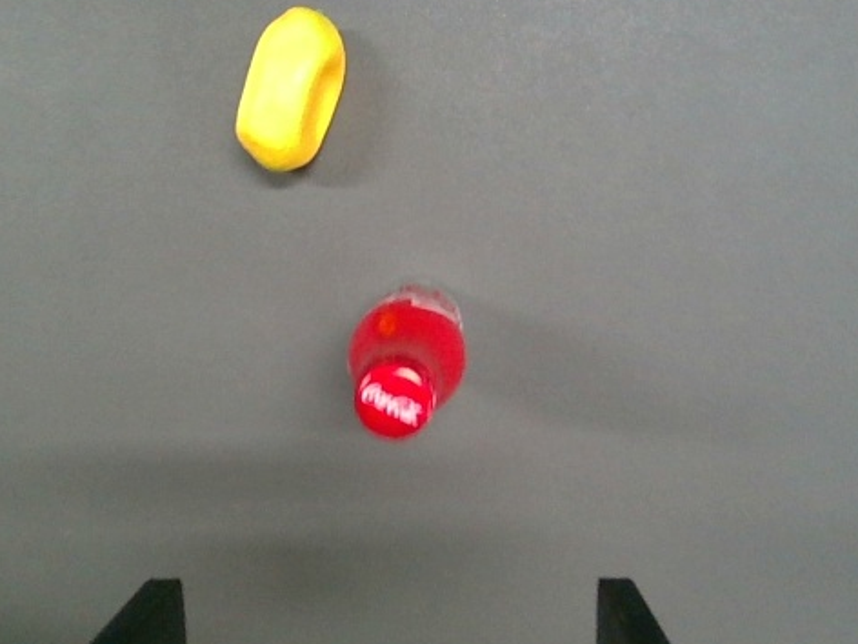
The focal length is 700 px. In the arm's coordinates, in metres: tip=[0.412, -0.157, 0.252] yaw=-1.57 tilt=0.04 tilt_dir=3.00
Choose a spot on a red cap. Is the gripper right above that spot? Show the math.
Red cap: at (395, 392)
Going straight down, the gripper lands at: (414, 368)
Gap right in the image ≈ 0.000 m
Gap up in the image ≈ 0.027 m (measured parallel to the ground, though from here the point appears below the landing spot)
Image right, in the arm's axes = (cos(yaw), sin(yaw)) = (cos(-1.57), sin(-1.57)) = (0.001, -1.000)
Image up, in the arm's axes = (-sin(yaw), cos(yaw)) = (1.000, 0.001)
Move = gap right × image right + gap up × image up = 0.000 × (0.001, -1.000) + 0.027 × (1.000, 0.001) = (0.027, 0.000) m
Goal = tip + move = (0.412, -0.157) + (0.027, 0.000) = (0.439, -0.157) m
Distance to move = √(0.027² + 0.000²) = 0.027 m
Lined up (within 0.02 m)? 0.027 ≥ 0.02, so no
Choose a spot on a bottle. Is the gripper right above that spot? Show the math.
Bottle: at (408, 346)
Going straight down, the gripper lands at: (414, 368)
Gap right in the image ≈ 0.003 m
Gap up in the image ≈ 0.038 m
Image right, in the arm's axes = (cos(yaw), sin(yaw)) = (cos(-1.57), sin(-1.57)) = (0.001, -1.000)
Image up, in the arm's axes = (-sin(yaw), cos(yaw)) = (1.000, 0.001)
Move = gap right × image right + gap up × image up = 0.003 × (0.001, -1.000) + 0.038 × (1.000, 0.001) = (0.038, -0.003) m
Goal = tip + move = (0.412, -0.157) + (0.038, -0.003) = (0.450, -0.160) m
Distance to move = √(0.038² + (-0.003)²) = 0.038 m
Lined up (within 0.02 m)? 0.038 ≥ 0.02, so no
